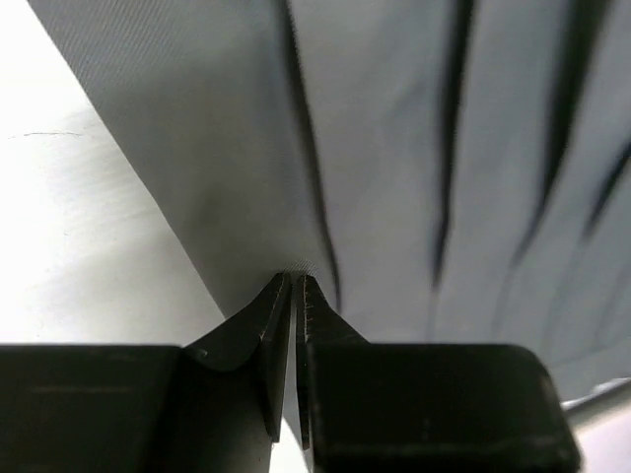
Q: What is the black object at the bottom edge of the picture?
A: It is the pair of jaws of a gripper.
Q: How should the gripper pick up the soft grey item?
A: Pinch a raised fold and lift gently.
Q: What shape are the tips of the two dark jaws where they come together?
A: They narrow to blunt, angular points.
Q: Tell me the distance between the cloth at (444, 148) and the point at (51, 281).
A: 14.9 centimeters
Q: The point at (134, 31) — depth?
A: 10.0 centimeters
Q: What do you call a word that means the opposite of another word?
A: An antonym.
